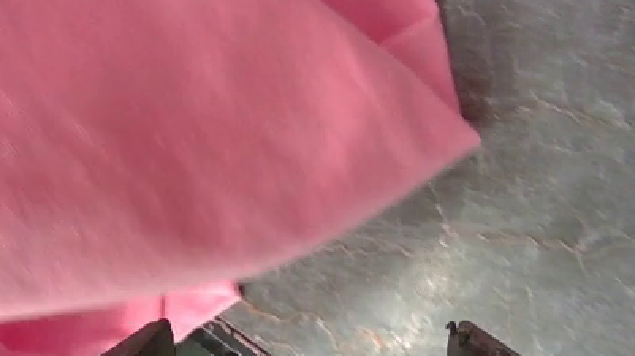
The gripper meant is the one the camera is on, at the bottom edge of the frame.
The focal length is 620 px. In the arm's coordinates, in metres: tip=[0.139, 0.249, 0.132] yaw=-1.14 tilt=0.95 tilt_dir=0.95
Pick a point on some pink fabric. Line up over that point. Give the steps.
Pink fabric: at (92, 100)
Going straight down, the gripper lands at: (482, 287)
Offset right in the picture ≈ -0.060 m
Offset up in the picture ≈ 0.061 m
Picture right, in the arm's axes = (cos(yaw), sin(yaw)) = (cos(-1.14), sin(-1.14)) = (0.418, -0.909)
Picture up, in the arm's axes = (-sin(yaw), cos(yaw)) = (0.909, 0.418)
Move = offset right × picture right + offset up × picture up = -0.060 × (0.418, -0.909) + 0.061 × (0.909, 0.418) = (0.030, 0.080) m
Goal = tip + move = (0.139, 0.249) + (0.030, 0.080) = (0.169, 0.329) m
Length of the move = √(0.030² + 0.080²) = 0.085 m
Lined up to begin with (within 0.02 m)? 0.085 ≥ 0.02, so no
